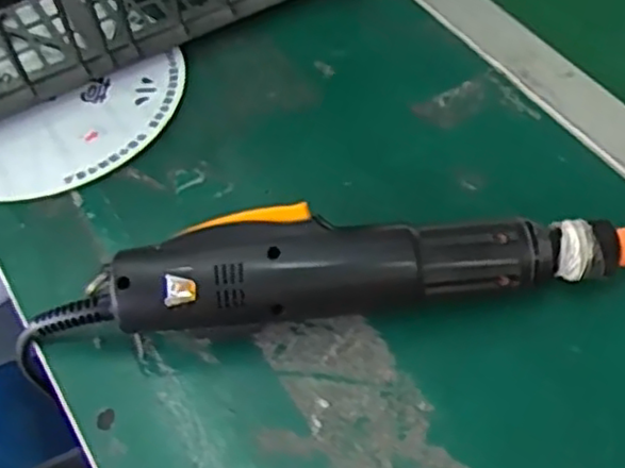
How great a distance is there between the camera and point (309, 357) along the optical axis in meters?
0.34

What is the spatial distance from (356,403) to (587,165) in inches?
7.36

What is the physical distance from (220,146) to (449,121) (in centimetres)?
13.3

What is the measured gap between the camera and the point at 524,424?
31.5 centimetres

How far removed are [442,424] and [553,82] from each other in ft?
0.74

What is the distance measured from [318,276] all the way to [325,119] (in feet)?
0.43

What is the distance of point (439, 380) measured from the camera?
32.7 centimetres

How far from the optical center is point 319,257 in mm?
321

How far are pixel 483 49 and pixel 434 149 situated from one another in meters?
0.09

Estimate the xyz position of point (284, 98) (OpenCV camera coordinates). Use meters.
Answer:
(-0.016, -0.079, 0.428)

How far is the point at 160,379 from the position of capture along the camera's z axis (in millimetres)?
338

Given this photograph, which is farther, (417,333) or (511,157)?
(511,157)

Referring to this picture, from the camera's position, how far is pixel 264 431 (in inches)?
12.74

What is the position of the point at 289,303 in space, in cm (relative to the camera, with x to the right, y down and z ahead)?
(-1.0, 3.2, 33.2)

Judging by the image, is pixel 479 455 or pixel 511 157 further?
pixel 511 157

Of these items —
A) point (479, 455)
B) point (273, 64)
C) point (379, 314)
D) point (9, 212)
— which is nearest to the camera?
point (479, 455)

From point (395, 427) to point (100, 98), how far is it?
0.26 meters

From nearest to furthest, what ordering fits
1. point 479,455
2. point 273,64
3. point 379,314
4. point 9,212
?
point 479,455 < point 379,314 < point 9,212 < point 273,64

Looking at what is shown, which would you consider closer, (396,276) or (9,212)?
(396,276)

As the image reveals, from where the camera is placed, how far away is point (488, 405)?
0.32 metres

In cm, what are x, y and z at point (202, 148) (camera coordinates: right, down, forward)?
(-6.2, -4.9, 41.8)

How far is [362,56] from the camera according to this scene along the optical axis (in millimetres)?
459

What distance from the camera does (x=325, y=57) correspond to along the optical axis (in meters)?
0.45
